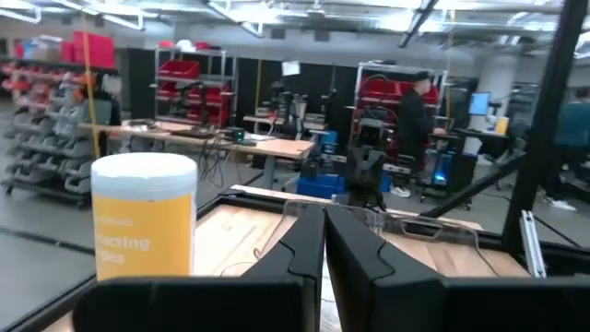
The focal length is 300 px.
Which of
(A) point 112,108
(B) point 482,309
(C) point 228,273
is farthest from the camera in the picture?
(A) point 112,108

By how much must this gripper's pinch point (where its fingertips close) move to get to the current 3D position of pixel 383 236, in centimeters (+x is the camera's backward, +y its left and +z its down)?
(-60.6, -19.8, 14.4)

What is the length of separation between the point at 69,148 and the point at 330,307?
2934mm

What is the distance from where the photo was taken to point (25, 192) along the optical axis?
111.92 inches

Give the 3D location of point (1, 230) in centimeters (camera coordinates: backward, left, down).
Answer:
(-216.8, 216.9, 45.1)

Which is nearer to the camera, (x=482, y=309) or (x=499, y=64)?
(x=482, y=309)

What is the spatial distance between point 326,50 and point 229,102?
189.5 cm

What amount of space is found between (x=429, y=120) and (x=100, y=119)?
3862mm

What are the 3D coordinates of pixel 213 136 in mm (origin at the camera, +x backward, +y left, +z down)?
(-2340, 659, -248)

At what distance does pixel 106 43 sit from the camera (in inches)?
104.15

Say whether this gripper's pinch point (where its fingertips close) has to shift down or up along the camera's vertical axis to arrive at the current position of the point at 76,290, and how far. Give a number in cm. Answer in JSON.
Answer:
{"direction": "down", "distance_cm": 14.7}

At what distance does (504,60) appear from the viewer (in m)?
4.53

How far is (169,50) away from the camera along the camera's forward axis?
5085 mm

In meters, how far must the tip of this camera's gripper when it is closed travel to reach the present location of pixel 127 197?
0.25

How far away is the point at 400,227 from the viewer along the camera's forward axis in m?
0.74

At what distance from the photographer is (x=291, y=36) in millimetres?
5057

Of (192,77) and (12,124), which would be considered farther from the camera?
(192,77)

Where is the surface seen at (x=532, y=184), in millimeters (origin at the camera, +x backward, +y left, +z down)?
(-659, -525, 36)

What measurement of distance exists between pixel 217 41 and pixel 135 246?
17.872 ft

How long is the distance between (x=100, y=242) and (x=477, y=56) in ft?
18.25

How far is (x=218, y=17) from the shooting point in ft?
16.57

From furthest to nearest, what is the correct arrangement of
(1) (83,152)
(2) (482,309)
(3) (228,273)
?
1. (1) (83,152)
2. (3) (228,273)
3. (2) (482,309)

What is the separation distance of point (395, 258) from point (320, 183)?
2504 millimetres

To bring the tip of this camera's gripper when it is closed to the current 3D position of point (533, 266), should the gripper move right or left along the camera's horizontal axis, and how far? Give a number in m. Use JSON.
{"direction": "right", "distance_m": 0.483}

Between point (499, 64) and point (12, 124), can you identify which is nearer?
point (12, 124)

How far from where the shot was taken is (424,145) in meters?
4.05

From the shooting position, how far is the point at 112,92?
2.67 m
